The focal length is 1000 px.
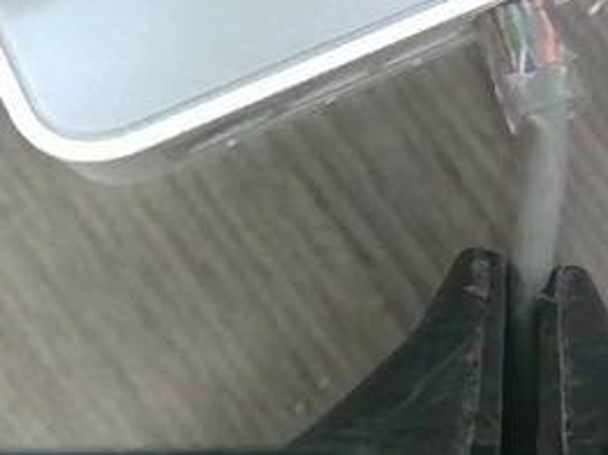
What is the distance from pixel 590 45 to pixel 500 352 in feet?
0.233

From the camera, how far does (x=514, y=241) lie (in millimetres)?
148

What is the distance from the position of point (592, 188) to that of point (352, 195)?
37 millimetres

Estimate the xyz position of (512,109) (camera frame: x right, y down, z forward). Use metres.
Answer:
(0.031, -0.017, 0.145)

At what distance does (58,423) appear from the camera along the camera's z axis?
0.493ft

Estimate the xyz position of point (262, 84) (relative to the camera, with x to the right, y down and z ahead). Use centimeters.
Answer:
(-0.5, -1.8, 13.2)

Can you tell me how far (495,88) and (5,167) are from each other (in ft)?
0.235

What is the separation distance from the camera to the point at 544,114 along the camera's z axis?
0.144m

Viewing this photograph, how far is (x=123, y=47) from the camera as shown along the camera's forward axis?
13.2cm

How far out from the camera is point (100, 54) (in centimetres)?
13.2

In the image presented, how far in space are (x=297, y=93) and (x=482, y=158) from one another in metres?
0.032

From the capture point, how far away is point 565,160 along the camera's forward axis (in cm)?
14.9

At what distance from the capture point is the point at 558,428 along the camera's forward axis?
84 millimetres

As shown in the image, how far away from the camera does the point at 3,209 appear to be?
15.3 centimetres

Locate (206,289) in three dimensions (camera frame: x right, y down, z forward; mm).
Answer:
(-13, 9, 152)

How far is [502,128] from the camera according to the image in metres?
0.153

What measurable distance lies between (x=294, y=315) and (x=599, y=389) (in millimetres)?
67
